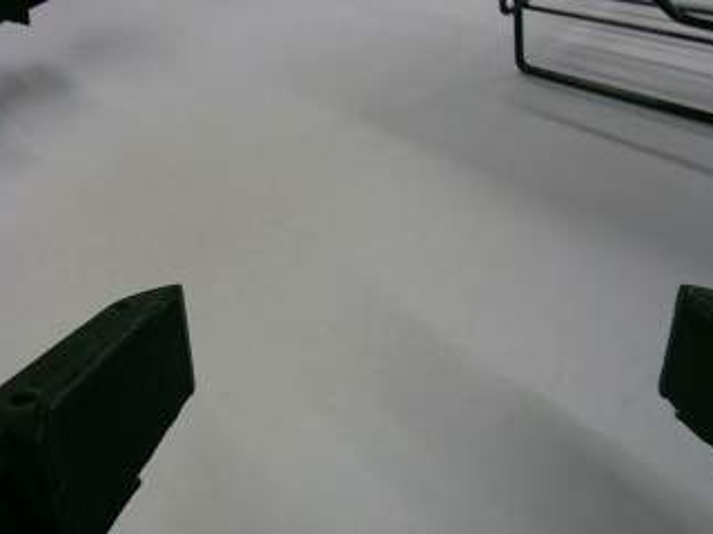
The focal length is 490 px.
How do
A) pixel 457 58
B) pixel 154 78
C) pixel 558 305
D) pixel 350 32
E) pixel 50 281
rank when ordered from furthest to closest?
pixel 154 78
pixel 350 32
pixel 457 58
pixel 50 281
pixel 558 305

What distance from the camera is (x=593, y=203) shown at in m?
0.176

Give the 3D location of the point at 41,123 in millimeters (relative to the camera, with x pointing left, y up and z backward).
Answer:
(212, 97, -335)

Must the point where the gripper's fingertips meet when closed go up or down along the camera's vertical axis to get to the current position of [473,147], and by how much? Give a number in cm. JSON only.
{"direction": "up", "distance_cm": 5.9}

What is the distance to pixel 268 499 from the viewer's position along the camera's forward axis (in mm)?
140

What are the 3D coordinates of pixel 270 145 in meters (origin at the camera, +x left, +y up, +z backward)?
(0.043, 0.062, -0.250)

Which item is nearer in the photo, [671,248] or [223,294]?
[671,248]

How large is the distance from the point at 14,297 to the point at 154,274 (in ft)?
0.233

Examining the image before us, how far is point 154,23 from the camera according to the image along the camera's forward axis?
40.1cm

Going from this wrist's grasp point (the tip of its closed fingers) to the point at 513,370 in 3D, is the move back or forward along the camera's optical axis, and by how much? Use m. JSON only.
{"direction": "forward", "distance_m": 0.033}

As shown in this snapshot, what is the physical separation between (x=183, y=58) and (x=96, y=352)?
0.329 metres

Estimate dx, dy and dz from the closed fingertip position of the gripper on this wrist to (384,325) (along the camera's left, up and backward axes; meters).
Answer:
(0.005, -0.014, -0.054)

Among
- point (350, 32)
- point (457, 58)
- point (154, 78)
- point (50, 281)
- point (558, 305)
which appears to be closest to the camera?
point (558, 305)

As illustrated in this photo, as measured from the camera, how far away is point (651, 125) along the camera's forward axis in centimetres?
19.3

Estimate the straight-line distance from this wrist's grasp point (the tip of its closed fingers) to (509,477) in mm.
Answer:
58

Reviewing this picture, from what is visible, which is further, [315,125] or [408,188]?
[315,125]

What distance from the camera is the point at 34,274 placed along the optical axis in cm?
23.3

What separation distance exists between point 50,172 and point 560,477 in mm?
307

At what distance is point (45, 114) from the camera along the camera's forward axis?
342 millimetres

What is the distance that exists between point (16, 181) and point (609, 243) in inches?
12.52

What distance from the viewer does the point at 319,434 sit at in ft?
0.486

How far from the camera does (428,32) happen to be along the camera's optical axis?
0.284 m

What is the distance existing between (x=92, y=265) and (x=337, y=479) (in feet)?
0.516

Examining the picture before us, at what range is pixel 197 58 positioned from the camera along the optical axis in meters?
0.339

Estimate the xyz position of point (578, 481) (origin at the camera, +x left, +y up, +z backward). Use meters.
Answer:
(-0.057, -0.055, -0.121)

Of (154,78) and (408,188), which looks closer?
(408,188)

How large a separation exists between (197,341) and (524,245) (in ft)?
0.411
